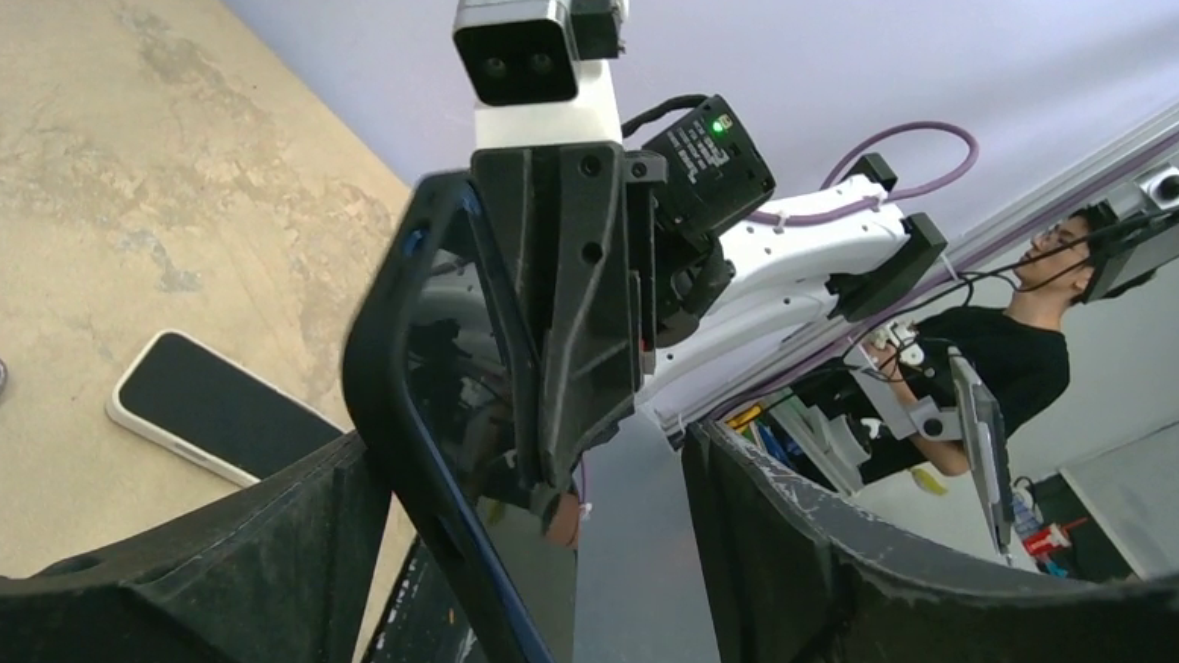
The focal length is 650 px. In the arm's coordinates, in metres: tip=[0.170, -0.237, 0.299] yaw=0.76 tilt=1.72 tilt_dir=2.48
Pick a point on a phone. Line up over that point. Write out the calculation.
Phone: pixel (445, 411)
Where the gripper would land: below the picture
Offset right in the picture ≈ -0.025 m
Offset up in the picture ≈ -0.008 m (as if seen from straight overhead; perspective puts the point's pixel above the landing spot)
Picture right, in the arm's axes = (cos(yaw), sin(yaw)) = (cos(0.76), sin(0.76)) = (0.725, 0.689)
Picture up, in the arm's axes = (-sin(yaw), cos(yaw)) = (-0.689, 0.725)
Move = offset right · picture right + offset up · picture up = -0.025 · (0.725, 0.689) + (-0.008) · (-0.689, 0.725) = (-0.013, -0.023) m
Target = tip + move = (0.170, -0.237) + (-0.013, -0.023) = (0.157, -0.260) m
Length of the move = √((-0.013)² + (-0.023)²) = 0.026 m
Lined up before the move (within 0.02 m)? 0.026 ≥ 0.02, so no
